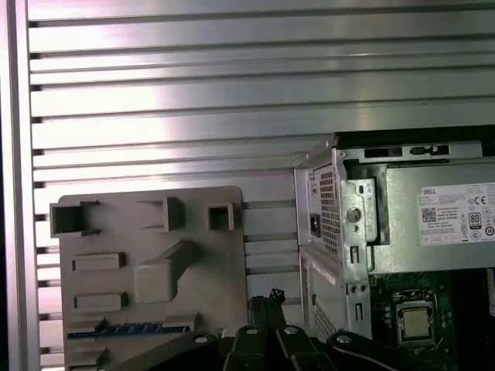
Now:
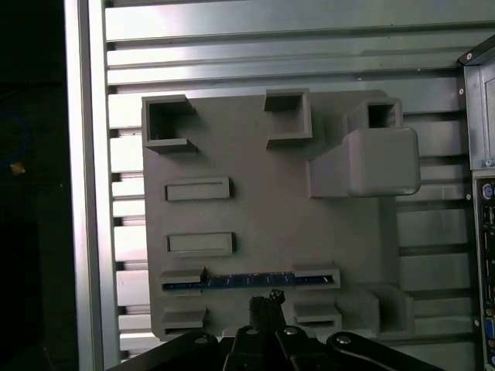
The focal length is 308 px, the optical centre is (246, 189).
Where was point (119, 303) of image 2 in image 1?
[41, 345]
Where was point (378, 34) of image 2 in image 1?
[235, 143]
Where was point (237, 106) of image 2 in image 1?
[129, 199]
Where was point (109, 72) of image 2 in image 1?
[35, 171]
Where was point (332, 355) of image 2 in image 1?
on the gripper
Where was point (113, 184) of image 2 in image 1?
[38, 256]
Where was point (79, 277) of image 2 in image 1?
[10, 325]
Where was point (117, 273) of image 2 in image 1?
[40, 322]
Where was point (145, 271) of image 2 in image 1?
[61, 321]
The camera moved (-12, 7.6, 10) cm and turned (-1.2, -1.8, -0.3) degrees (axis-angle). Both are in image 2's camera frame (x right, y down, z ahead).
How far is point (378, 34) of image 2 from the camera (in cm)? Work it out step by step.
Same point in image 1: (235, 143)
Lens distortion: small
Without the rotation = (235, 143) rotated by (1.2, 1.8, 0.3) degrees = (245, 136)
Shift in x = 245 - 378 = -133 px
Pixels from centre = 245 - 246 = -1 px
Depth = (focal length * move right - pixels from centre * move ahead) / shift = (308 * (-12) - (-1) * 10) / (-133) = (-3696 - (-10)) / (-133) = -3686 / (-133) = 27.7 cm
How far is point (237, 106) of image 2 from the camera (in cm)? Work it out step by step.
Same point in image 1: (129, 199)
Lens distortion: small
Without the rotation = (129, 199) rotated by (1.2, 1.8, 0.3) degrees = (140, 192)
Shift in x = 140 - 237 = -97 px
Pixels from centre = 140 - 246 = -106 px
Depth = (focal length * move right - pixels from centre * move ahead) / shift = (308 * (-12) - (-106) * 10) / (-97) = (-3696 - (-1060)) / (-97) = -2636 / (-97) = 27.2 cm
